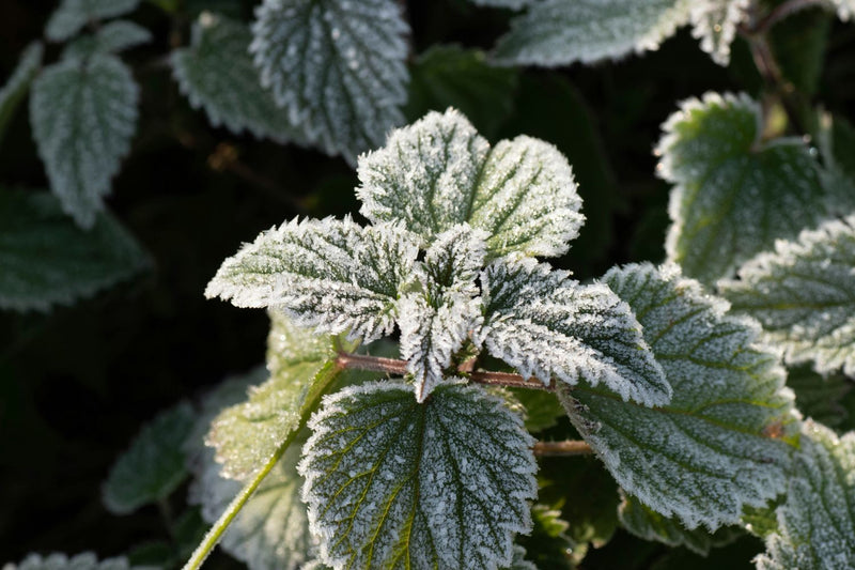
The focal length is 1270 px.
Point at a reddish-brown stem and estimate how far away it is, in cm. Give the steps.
Location: (562, 448)
Opposite edges: (532, 449), (592, 449)
Span in the image = 592 - 532 = 60 px
Physical span ≈ 1.0 cm
Distance from the camera = focal length × physical span / span in the image = 1270 × 1.0 / 60 = 21.2 cm
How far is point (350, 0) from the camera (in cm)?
27.8
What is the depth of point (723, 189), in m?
0.261
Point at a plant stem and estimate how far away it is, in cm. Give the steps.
Location: (402, 371)
Opposite edges: (336, 360), (554, 388)
Span in the image = √((554 - 336)² + (388 - 360)²) = 220 px
Physical span ≈ 3.5 cm
Distance from the camera = focal length × physical span / span in the image = 1270 × 3.5 / 220 = 20.2 cm
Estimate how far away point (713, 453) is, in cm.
20.1
